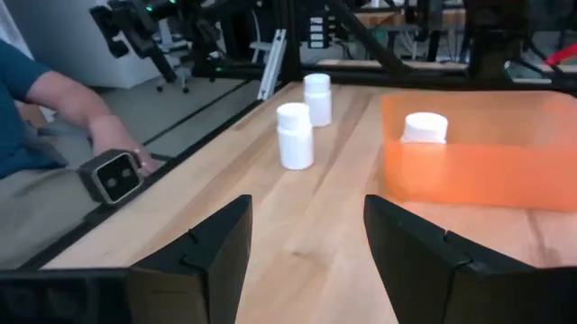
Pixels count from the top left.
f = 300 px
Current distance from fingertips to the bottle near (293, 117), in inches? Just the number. 8.4
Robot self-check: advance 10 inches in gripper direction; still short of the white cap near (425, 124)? Nope
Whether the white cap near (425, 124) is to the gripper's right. Yep
